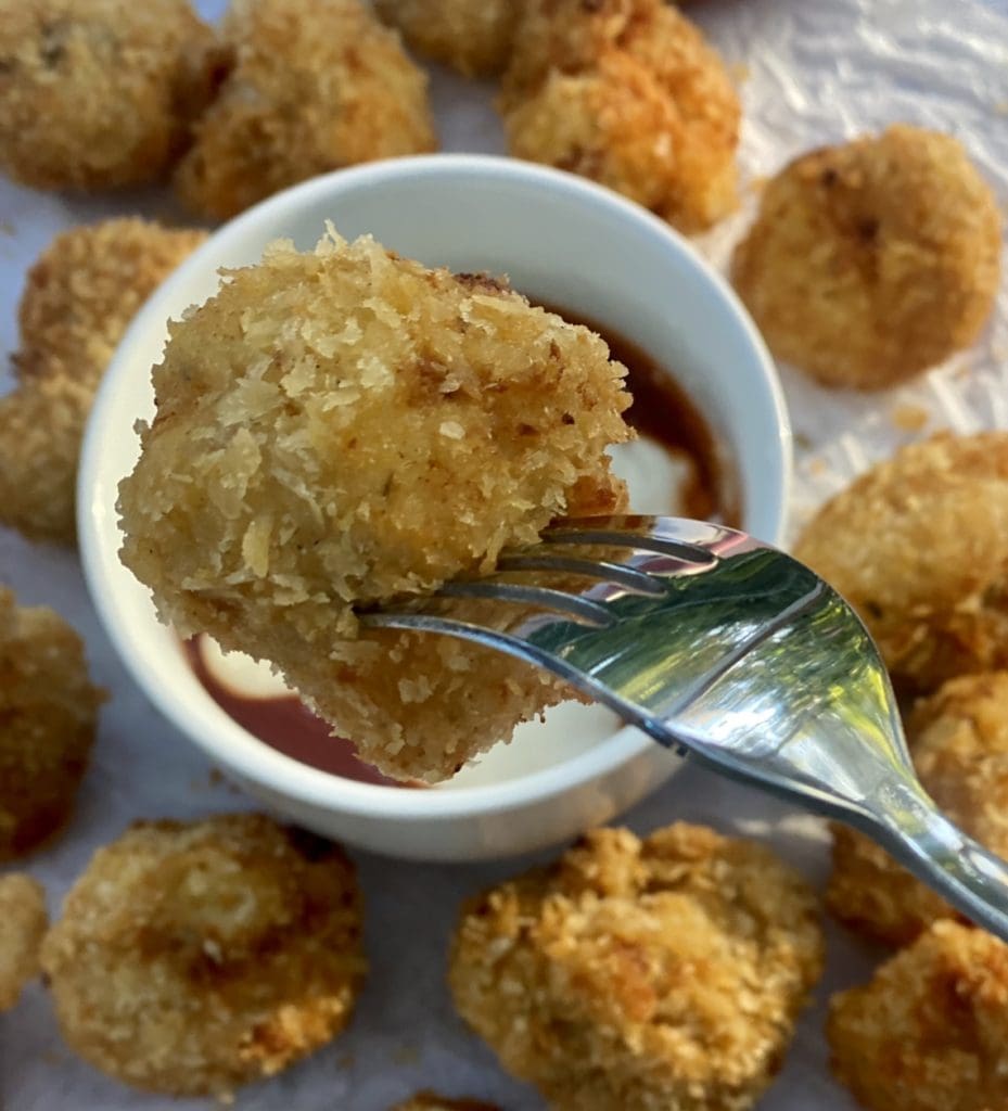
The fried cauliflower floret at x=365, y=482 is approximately 44 mm in width.
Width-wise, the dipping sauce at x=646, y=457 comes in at 69 mm.
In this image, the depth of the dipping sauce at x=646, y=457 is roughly 239 mm.
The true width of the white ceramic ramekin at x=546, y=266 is 83 mm.
